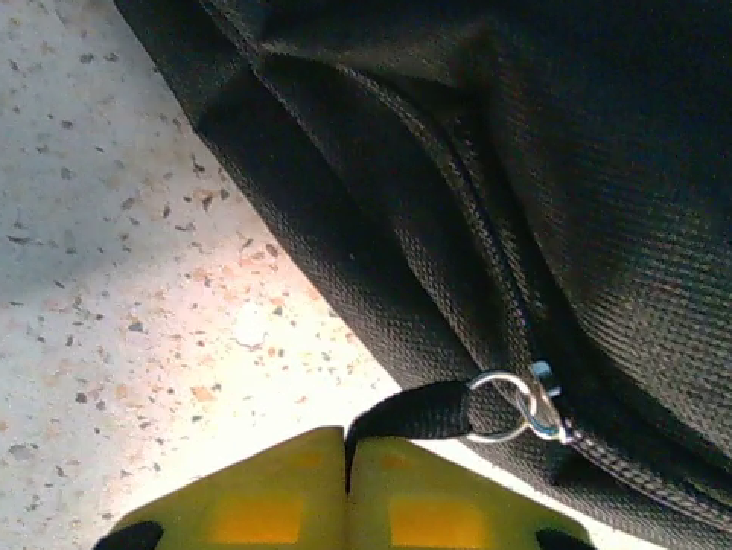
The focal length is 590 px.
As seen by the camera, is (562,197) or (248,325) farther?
(248,325)

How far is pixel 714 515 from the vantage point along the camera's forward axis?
0.089m

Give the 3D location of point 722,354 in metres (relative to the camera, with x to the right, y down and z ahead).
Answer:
(0.045, 0.010, 0.077)

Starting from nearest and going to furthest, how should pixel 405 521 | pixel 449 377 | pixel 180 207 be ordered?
pixel 405 521
pixel 449 377
pixel 180 207

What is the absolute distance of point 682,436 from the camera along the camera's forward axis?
0.087 meters

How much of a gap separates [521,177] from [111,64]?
0.281 feet

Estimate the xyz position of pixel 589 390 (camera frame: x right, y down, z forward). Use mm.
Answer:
(33, 17, 91)

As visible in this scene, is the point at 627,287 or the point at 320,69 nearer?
the point at 627,287

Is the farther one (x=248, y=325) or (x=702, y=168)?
(x=248, y=325)

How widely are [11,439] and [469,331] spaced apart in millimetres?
102

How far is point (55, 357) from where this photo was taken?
0.415ft

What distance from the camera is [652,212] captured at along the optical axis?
0.261ft

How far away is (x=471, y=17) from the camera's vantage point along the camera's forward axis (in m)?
0.094

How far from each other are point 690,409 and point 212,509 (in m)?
0.064

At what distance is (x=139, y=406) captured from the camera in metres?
0.135

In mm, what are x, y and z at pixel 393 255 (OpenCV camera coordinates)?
(5, -4, 111)

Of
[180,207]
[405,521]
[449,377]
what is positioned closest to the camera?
[405,521]

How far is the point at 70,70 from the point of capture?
0.380 ft

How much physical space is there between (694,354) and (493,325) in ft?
0.101

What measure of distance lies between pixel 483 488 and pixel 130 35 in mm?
108

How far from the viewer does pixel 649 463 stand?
88 millimetres

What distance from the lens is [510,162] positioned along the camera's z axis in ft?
0.312

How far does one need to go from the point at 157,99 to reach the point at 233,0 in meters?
0.033
